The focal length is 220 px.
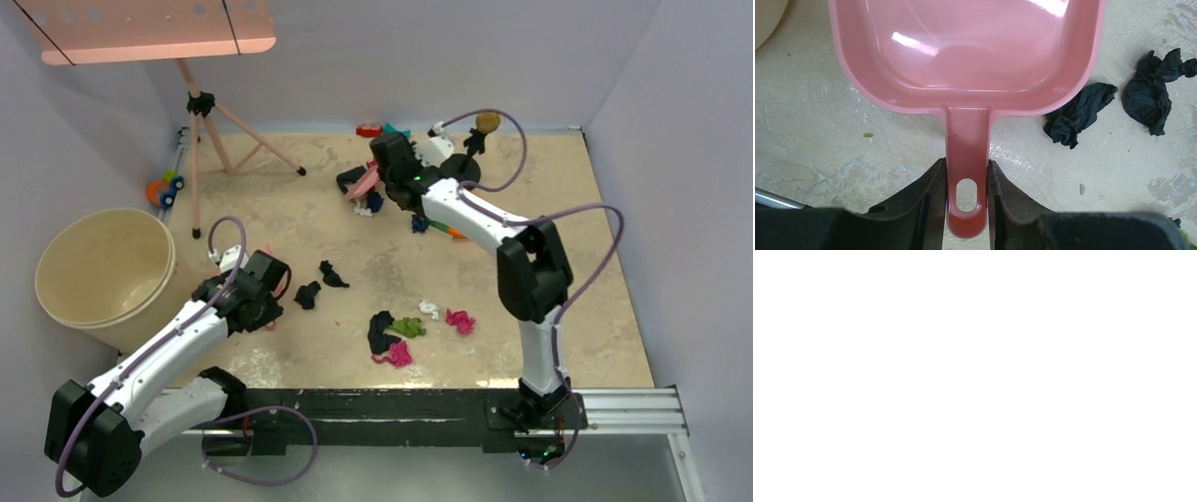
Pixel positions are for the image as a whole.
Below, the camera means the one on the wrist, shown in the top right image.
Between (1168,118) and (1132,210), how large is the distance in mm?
112

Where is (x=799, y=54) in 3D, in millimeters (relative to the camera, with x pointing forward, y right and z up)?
(170, -138, 56)

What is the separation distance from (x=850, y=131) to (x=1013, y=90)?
0.473 feet

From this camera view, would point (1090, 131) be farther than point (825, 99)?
Yes

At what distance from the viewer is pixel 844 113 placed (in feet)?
0.615

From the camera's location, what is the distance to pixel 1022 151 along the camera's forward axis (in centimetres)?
21.6

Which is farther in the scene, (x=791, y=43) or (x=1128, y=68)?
(x=1128, y=68)

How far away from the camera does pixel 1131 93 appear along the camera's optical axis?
0.197 meters

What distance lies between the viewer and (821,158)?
7.78 inches

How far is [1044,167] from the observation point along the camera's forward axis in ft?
0.735

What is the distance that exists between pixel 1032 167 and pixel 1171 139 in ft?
0.488

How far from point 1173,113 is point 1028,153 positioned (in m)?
0.150

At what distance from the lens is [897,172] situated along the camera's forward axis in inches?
8.24

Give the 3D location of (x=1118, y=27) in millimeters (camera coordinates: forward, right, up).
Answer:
(188, 118, 85)

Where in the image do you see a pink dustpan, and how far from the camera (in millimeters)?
(963,47), 146 millimeters

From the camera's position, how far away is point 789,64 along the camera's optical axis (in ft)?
0.563

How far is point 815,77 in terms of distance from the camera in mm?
176

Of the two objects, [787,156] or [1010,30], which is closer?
[1010,30]
